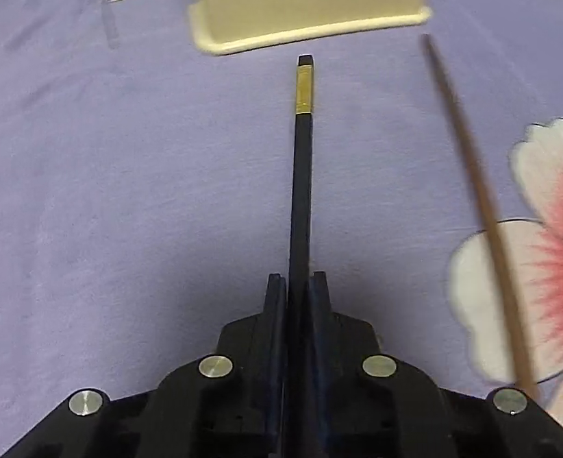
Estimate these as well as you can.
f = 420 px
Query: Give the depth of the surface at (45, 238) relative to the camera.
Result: about 5.7 inches
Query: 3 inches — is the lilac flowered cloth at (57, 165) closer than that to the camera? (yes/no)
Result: no
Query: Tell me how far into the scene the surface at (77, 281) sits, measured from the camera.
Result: about 5.4 inches
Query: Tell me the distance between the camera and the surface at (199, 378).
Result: about 3.0 inches
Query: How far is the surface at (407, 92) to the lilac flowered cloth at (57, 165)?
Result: about 6.3 inches
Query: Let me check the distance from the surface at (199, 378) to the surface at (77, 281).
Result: about 3.2 inches
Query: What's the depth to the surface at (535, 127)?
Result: about 6.5 inches
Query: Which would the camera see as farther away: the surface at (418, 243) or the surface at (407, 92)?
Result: the surface at (407, 92)
